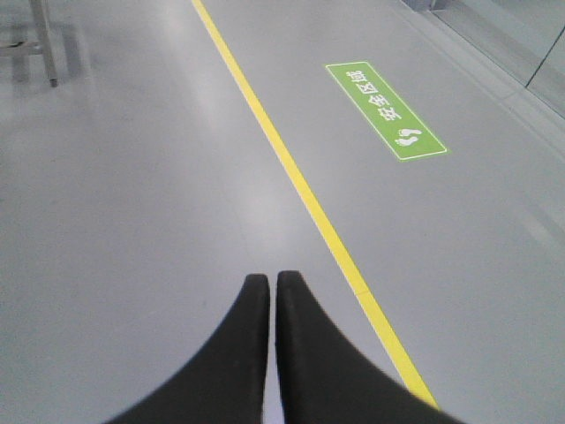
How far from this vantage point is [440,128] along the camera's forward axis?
2.024m

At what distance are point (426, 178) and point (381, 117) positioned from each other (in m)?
0.408

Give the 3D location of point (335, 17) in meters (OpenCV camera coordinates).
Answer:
(0.386, -1.081, 2.689)

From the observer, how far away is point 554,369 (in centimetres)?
125.3

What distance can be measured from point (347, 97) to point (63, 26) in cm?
143.8

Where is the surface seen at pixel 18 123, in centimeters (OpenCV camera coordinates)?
(-95.2, -26.2, 164.3)

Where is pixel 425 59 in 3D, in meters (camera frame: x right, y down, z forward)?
(0.865, -0.756, 2.480)

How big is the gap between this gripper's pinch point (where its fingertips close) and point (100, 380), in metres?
1.113

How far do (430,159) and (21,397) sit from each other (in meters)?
1.624

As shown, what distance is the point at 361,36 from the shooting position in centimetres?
255.5

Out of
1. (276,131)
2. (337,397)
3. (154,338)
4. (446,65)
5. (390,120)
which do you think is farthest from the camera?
(446,65)

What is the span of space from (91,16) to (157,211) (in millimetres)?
1386

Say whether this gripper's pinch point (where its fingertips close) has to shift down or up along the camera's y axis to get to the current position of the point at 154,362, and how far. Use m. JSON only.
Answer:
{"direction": "down", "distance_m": 0.398}

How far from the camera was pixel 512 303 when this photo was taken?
54.91 inches

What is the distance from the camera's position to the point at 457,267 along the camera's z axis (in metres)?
1.463

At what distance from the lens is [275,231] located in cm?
145.2

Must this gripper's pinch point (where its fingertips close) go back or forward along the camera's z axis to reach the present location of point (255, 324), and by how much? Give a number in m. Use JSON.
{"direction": "back", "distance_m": 0.032}

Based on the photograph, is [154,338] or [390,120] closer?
[154,338]

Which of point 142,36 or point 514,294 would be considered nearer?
point 514,294

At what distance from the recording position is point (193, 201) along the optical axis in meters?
1.491

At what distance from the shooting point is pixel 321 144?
1.812 meters

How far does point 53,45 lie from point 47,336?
145.6 centimetres

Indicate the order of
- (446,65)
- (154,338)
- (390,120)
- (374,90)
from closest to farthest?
1. (154,338)
2. (390,120)
3. (374,90)
4. (446,65)

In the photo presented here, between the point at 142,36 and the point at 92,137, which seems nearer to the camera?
the point at 92,137

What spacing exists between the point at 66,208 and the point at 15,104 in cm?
60.6

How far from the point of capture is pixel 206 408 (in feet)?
0.200

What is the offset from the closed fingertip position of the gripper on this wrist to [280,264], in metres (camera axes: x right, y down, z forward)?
(0.023, 0.194, 1.243)
